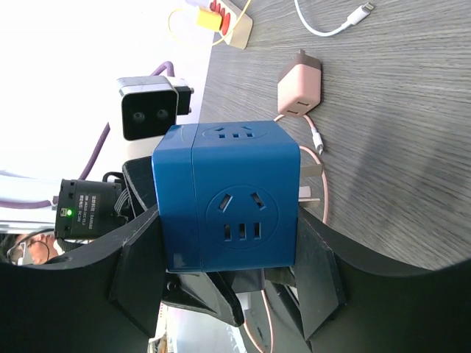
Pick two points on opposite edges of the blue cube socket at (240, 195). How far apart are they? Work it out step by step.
Real size ≈ 5.7 cm
Endpoints: (158, 200), (298, 193)
Size in pixels = √((298 − 158)² + (200 − 193)²) = 140 px
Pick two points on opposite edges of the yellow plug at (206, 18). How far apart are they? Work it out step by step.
Real size ≈ 4.2 cm
Endpoints: (197, 15), (221, 23)
Size in pixels = √((221 − 197)² + (23 − 15)²) = 25 px
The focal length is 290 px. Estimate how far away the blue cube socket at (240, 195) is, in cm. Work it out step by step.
Distance from the camera = focal length × real size ÷ size in pixels = 290 × 5.7 ÷ 140 = 11.8 cm
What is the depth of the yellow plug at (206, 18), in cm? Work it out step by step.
Distance from the camera = focal length × real size ÷ size in pixels = 290 × 4.2 ÷ 25 = 48.7 cm
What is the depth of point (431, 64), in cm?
16.5
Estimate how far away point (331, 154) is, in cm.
24.2
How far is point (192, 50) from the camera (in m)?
0.712
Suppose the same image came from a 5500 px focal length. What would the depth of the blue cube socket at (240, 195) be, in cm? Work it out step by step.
Distance from the camera = focal length × real size ÷ size in pixels = 5500 × 5.7 ÷ 140 = 223.9 cm
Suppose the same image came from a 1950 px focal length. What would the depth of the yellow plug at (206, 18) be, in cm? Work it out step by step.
Distance from the camera = focal length × real size ÷ size in pixels = 1950 × 4.2 ÷ 25 = 327.6 cm
